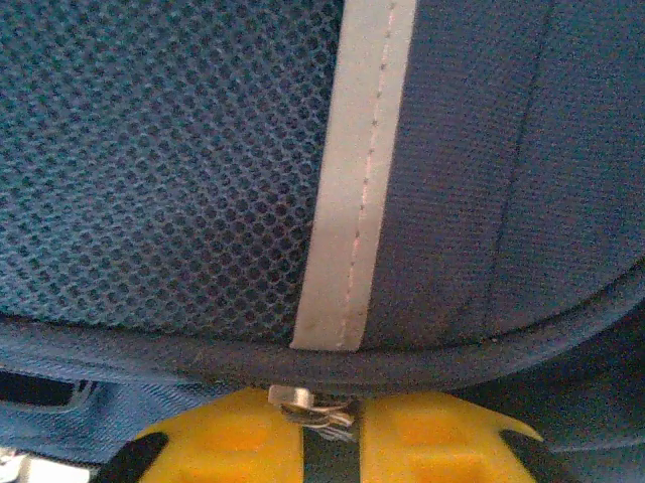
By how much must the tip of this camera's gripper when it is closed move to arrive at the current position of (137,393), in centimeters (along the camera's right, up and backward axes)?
(-4.8, -0.2, -0.4)

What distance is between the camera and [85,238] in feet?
0.214

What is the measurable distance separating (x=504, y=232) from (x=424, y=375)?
29 mm

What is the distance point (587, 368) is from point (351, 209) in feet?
0.236

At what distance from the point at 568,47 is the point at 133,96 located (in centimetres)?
7.5

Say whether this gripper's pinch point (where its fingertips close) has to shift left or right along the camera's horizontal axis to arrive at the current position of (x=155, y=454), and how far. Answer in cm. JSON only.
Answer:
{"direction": "left", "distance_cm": 2.7}

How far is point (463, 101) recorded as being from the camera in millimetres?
64

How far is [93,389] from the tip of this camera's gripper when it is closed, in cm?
6.2

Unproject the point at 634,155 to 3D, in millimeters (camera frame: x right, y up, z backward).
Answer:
(59, 17, -74)

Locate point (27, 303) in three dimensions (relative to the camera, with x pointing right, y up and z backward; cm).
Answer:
(-4.9, -1.0, -6.6)

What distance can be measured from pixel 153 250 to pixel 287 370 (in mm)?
30

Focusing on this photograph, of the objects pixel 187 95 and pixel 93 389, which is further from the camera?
pixel 93 389

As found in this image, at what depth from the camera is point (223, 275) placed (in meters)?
0.066

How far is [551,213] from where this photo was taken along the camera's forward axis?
0.242 ft

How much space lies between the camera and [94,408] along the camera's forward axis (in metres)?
0.105

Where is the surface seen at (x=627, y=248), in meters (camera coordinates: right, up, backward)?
(0.058, 0.000, -0.075)

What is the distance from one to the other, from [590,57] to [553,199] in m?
0.026

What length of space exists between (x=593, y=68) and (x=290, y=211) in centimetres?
6.1

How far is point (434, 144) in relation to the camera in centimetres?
6.4

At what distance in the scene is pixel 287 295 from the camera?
0.220 ft

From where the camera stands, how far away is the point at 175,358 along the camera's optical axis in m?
0.063

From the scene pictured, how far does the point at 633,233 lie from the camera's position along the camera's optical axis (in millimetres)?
75

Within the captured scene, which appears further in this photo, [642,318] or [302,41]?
[642,318]
